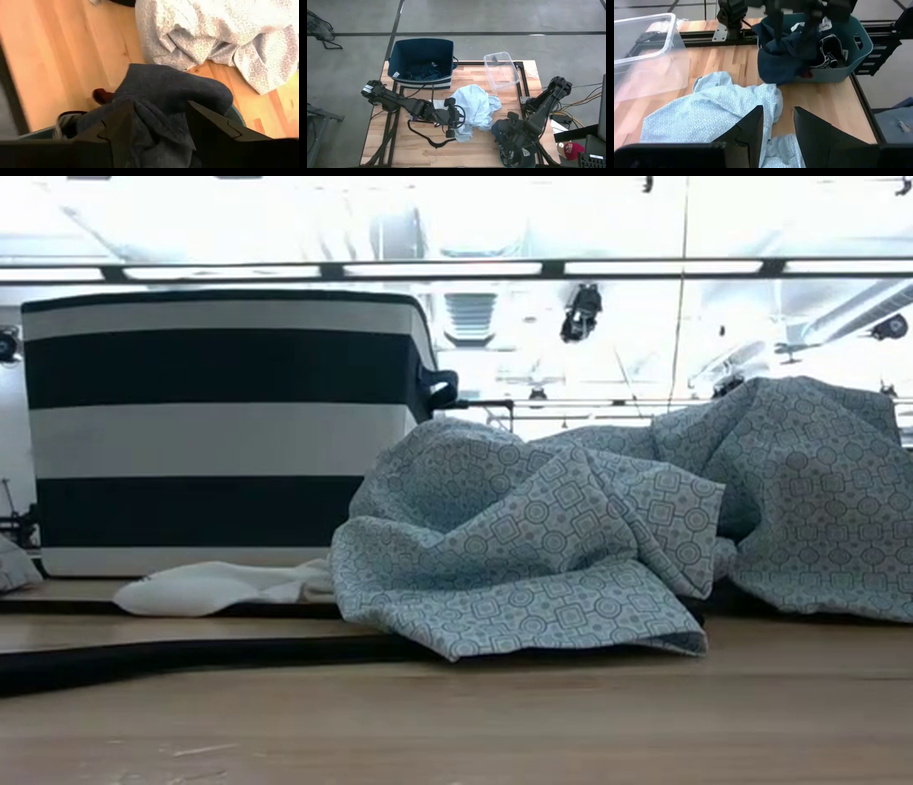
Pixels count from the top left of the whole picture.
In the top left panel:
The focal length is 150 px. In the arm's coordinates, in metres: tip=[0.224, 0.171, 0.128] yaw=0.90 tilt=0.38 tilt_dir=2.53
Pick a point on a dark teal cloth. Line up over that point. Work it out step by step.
Dark teal cloth: pixel (163, 116)
Where the gripper would land: (162, 108)
Gap right in the picture ≈ 0.000 m
Gap up in the picture ≈ -0.005 m
Picture right, in the arm's axes = (cos(yaw), sin(yaw)) = (cos(0.90), sin(0.90)) = (0.622, 0.783)
Picture up, in the arm's axes = (-sin(yaw), cos(yaw)) = (-0.783, 0.622)
Move = gap right × picture right + gap up × picture up = 0.000 × (0.622, 0.783) + (-0.005) × (-0.783, 0.622) = (0.004, -0.003) m
Goal = tip + move = (0.224, 0.171) + (0.004, -0.003) = (0.228, 0.168) m
Length of the move = √(0.004² + (-0.003)²) = 0.005 m
Lined up before moving (within 0.02 m)? 0.005 < 0.02, so yes
